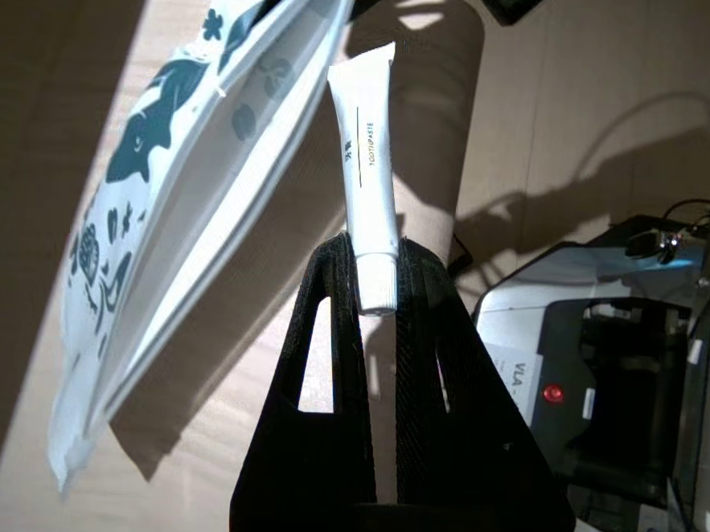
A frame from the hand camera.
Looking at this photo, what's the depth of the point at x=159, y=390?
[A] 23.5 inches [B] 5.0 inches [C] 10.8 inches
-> [C]
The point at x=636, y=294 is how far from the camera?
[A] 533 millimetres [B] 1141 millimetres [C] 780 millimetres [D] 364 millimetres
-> [C]
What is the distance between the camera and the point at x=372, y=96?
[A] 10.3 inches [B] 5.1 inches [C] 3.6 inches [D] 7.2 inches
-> [B]
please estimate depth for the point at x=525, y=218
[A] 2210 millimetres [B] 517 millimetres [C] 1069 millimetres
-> [C]
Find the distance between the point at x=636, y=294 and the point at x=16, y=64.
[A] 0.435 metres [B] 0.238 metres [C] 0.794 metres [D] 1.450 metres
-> [C]
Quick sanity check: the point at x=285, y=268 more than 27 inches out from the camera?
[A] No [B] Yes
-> [A]
